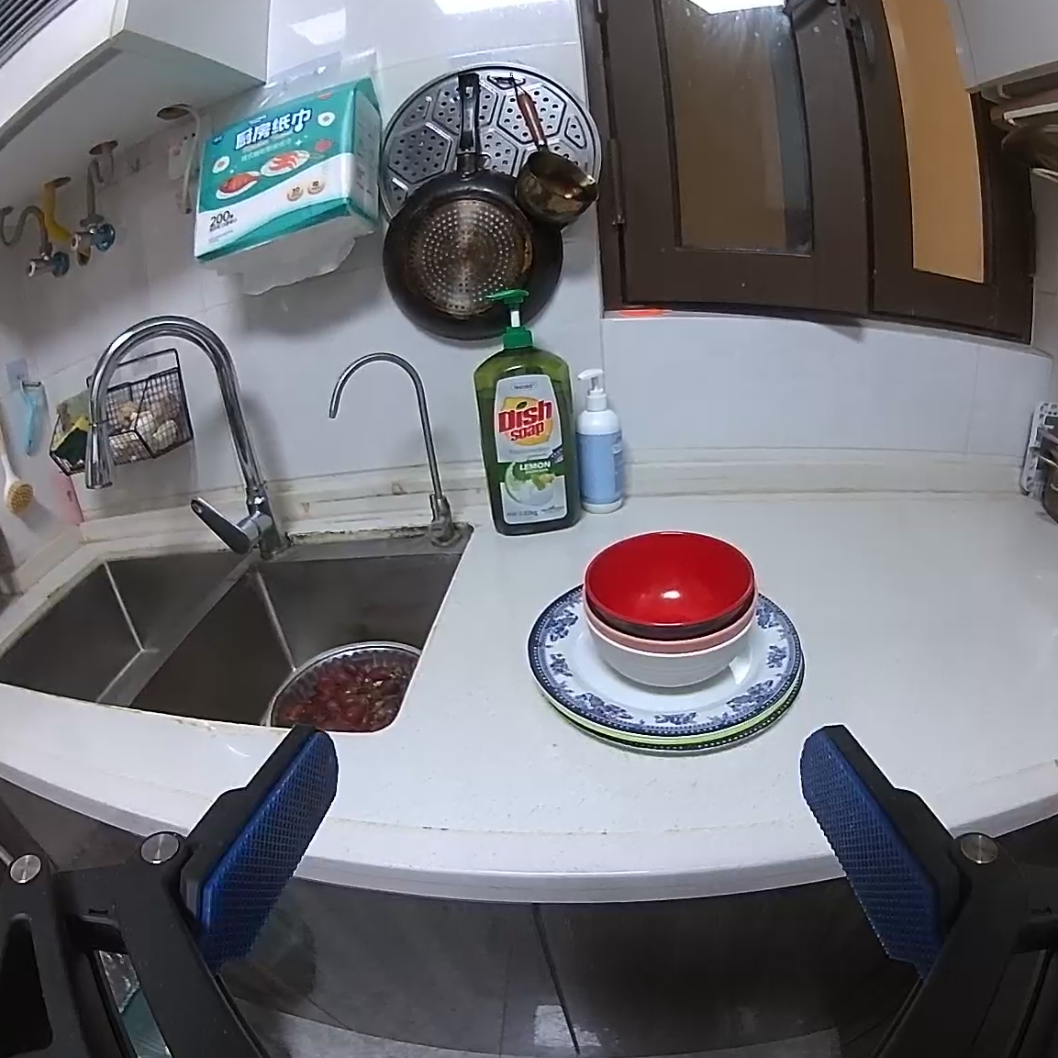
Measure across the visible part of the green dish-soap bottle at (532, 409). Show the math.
Actual size ≈ 10.6 cm
Opposite edges: (479, 416), (570, 405)
Size in the image = √((570 − 479)² + (416 − 405)²) = 92 px
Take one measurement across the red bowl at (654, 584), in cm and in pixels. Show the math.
Actual size ≈ 12.3 cm
Opposite edges: (584, 585), (754, 585)
Size in the image = 754 − 584 = 170 px
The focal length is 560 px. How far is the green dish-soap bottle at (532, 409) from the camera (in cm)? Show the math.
Distance = focal length × actual size ÷ size in the image = 560 × 10.6 ÷ 92 = 64.5 cm
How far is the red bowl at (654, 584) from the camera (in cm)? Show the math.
Distance = focal length × actual size ÷ size in the image = 560 × 12.3 ÷ 170 = 40.5 cm
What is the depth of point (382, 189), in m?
0.583
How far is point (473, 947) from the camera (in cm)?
38.3
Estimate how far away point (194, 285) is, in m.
0.641
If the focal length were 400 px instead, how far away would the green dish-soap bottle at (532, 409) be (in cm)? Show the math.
Distance = focal length × actual size ÷ size in the image = 400 × 10.6 ÷ 92 = 46.1 cm
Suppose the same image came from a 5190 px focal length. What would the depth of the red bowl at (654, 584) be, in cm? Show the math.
Distance = focal length × actual size ÷ size in the image = 5190 × 12.3 ÷ 170 = 375.5 cm
